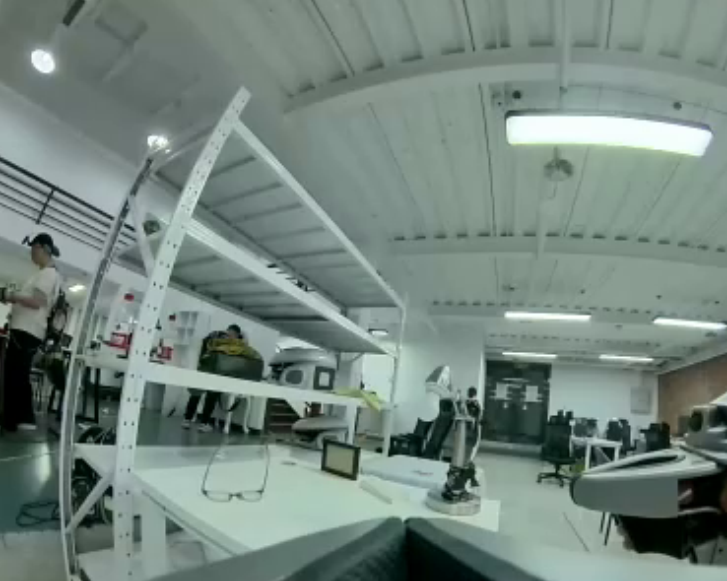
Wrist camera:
Q: From where this photo was taken, how far away is the surface at (x=330, y=136)? (Unit: metres) Leave out the unit.
A: 2.33
Q: Okay, the surface at (x=440, y=109) versus the surface at (x=572, y=193): which one's closer to the camera?
A: surface at (x=440, y=109)
Q: How much more depth does the surface at (x=328, y=276) have than the surface at (x=294, y=394)? (Unit: metres) Leave out the unit.
A: 1.00
Q: Estimate the distance from the camera to the surface at (x=318, y=268). (Unit: metres) Leave out the unit.
A: 2.09
Q: In this picture, how far from the camera is the surface at (x=434, y=197)? (Unit: metres) Leave out the unit.
A: 2.81
Q: Next, the distance between the surface at (x=328, y=276) and the surface at (x=294, y=394). (Unit: metres) Leave out the unit.
A: 1.14
